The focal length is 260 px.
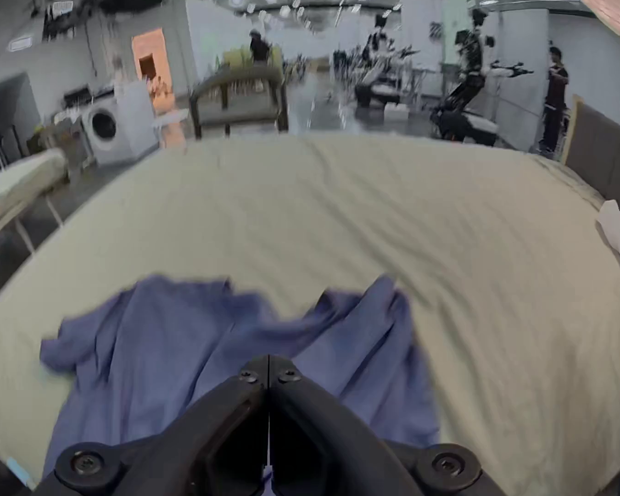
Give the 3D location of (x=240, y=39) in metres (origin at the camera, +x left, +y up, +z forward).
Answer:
(1.600, 5.584, 5.283)

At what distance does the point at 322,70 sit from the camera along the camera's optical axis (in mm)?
5883

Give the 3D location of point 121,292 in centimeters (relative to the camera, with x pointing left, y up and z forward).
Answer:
(26.7, -6.7, 30.3)

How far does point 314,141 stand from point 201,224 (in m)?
0.542

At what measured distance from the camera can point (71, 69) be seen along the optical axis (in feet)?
11.668

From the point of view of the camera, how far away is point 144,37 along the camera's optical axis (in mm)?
4436

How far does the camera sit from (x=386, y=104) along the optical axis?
338.2 cm

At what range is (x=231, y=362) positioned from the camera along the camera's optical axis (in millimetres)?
248

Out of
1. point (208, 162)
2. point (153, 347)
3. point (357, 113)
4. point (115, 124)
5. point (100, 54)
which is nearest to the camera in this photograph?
point (153, 347)

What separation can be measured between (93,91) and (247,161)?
7.792 m

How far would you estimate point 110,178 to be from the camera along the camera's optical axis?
184.1cm

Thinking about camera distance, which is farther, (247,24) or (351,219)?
(247,24)

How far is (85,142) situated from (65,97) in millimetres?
4512

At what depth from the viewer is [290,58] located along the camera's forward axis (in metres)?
5.719

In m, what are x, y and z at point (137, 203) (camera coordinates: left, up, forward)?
(0.432, 0.113, 0.551)

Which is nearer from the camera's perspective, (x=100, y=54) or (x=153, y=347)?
(x=153, y=347)

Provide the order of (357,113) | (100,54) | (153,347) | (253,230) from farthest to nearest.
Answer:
(100,54) > (357,113) > (253,230) > (153,347)

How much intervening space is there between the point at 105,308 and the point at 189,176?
48.1cm

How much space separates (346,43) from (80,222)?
23.982 ft

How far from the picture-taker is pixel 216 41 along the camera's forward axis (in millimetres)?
5171

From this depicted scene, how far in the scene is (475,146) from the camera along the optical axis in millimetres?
907

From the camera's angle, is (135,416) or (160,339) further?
(160,339)

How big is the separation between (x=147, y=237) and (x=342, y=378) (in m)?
0.436
